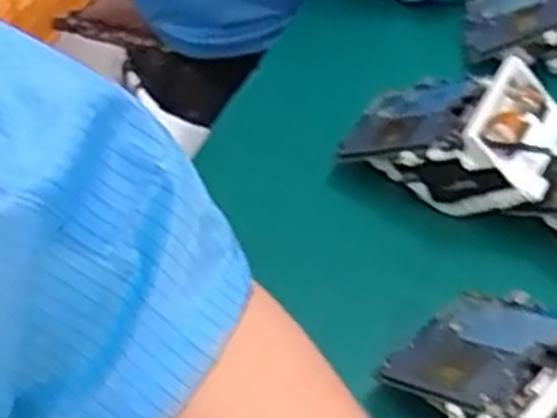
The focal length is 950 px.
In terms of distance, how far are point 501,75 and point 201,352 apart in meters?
0.281

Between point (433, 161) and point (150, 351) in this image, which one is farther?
point (433, 161)

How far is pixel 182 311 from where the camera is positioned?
1.005 feet

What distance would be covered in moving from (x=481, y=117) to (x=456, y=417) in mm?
182

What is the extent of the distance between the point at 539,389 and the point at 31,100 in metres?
0.218

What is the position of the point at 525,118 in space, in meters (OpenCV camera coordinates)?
(0.131, -0.048, 0.500)

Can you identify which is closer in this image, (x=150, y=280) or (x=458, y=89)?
(x=150, y=280)

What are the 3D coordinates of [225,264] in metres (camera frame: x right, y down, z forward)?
(-0.018, 0.018, 0.317)

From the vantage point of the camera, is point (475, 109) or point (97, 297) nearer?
point (97, 297)

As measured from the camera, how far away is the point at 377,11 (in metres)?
0.675

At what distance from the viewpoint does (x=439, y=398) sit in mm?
388

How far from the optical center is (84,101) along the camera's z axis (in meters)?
0.303

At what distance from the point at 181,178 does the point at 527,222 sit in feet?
0.804

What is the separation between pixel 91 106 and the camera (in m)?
0.303

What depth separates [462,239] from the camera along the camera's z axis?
0.504 metres

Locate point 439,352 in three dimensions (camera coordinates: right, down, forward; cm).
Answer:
(7.2, 6.4, 42.1)

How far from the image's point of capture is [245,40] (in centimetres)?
93.1

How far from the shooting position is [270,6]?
2.848 ft

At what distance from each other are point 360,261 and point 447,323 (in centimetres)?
8.5

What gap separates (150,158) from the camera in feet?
1.030
